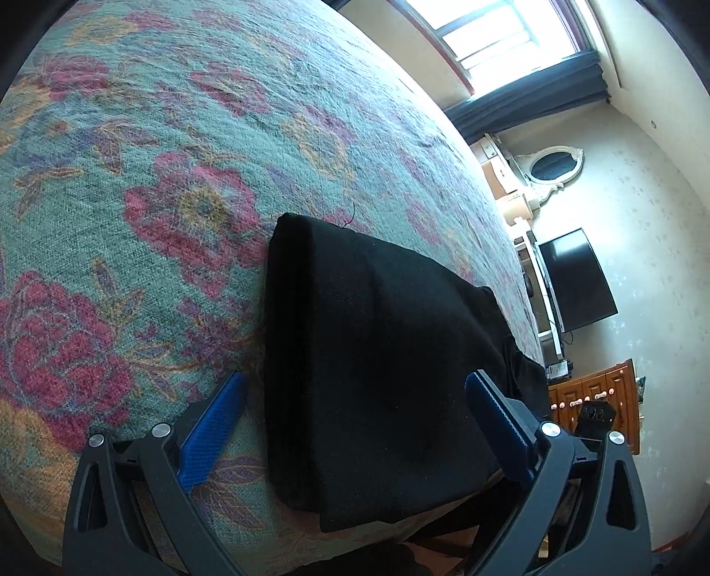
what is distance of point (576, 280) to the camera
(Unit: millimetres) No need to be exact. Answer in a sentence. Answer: Point (576, 280) is at a depth of 1673 mm.
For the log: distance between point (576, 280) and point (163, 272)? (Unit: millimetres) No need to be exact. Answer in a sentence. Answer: The estimated distance from point (163, 272) to point (576, 280) is 2461 mm.
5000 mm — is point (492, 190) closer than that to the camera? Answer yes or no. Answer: yes
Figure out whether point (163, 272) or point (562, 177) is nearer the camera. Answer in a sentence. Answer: Out of point (562, 177) and point (163, 272), closest to the camera is point (163, 272).
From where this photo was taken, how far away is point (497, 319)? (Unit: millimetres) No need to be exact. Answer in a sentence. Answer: The camera sees point (497, 319) at a depth of 360 mm.
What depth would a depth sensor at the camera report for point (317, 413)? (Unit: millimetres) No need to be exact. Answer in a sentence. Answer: The camera is separated from point (317, 413) by 100 mm.
